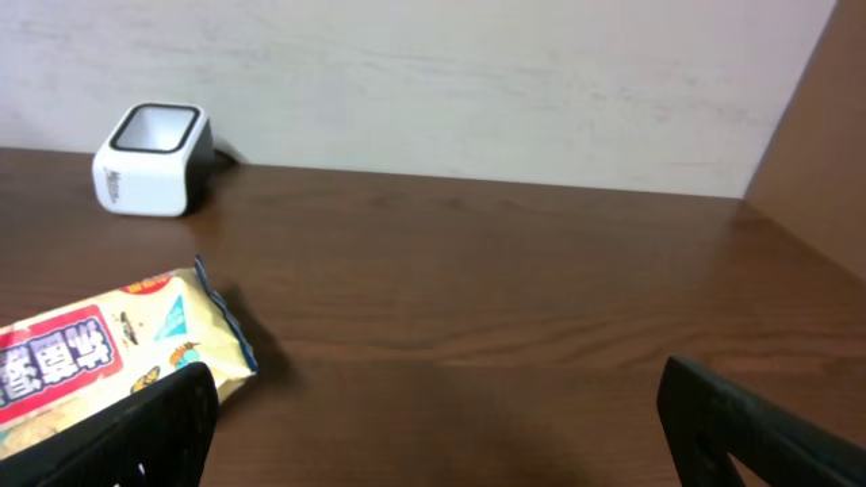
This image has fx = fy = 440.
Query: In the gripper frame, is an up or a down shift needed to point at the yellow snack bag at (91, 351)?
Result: down
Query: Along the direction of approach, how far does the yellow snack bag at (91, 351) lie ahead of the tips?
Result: approximately 0.112m
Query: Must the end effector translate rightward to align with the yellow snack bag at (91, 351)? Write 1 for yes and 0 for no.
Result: 0
